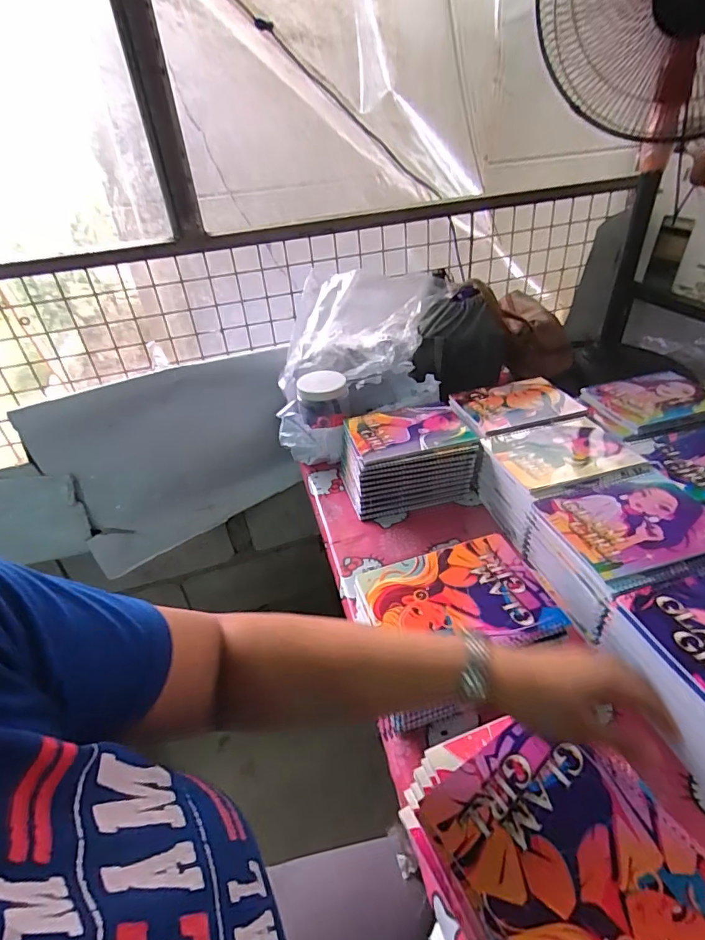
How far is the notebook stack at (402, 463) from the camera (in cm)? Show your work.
Endpoints: (341, 463), (478, 463)
Physical size ≈ 24.8 cm
Size in the image = 478 - 341 = 137 px
Focal length ≈ 470 px
Depth = focal length · physical size / size in the image = 470 · 24.8 / 137 = 85.1 cm
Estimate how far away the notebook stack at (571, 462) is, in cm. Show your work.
Endpoints: (479, 495), (643, 458)
Physical size ≈ 27.0 cm
Size in the image = √((643 - 479)² + (495 - 458)²) = 168 px
Depth = focal length · physical size / size in the image = 470 · 27.0 / 168 = 75.5 cm
